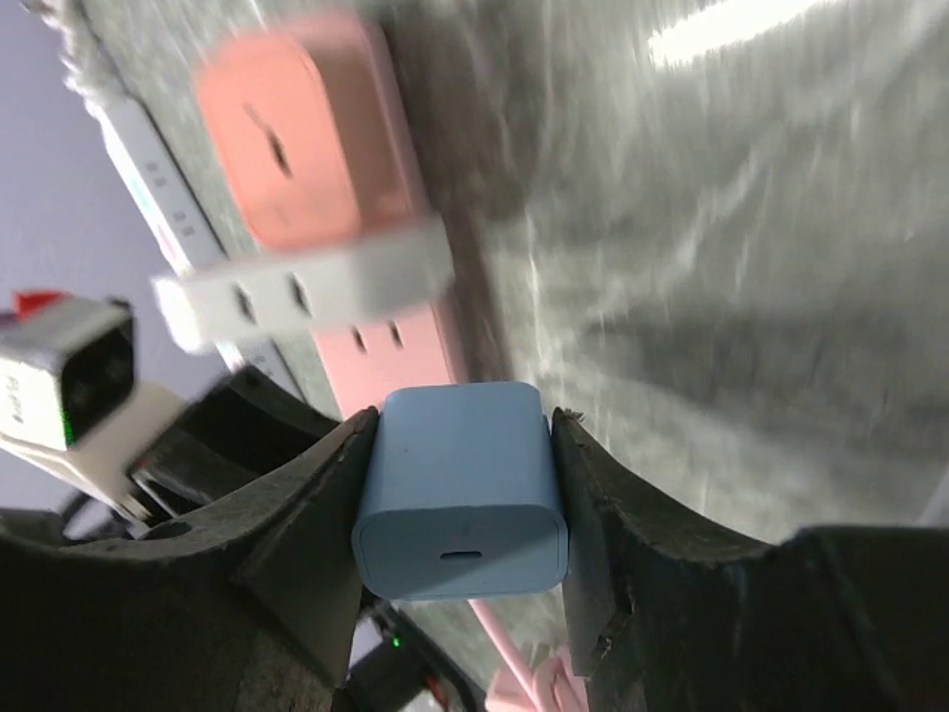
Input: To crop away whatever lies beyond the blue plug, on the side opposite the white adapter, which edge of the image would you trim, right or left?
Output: right
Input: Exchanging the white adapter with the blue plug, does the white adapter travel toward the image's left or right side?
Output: right
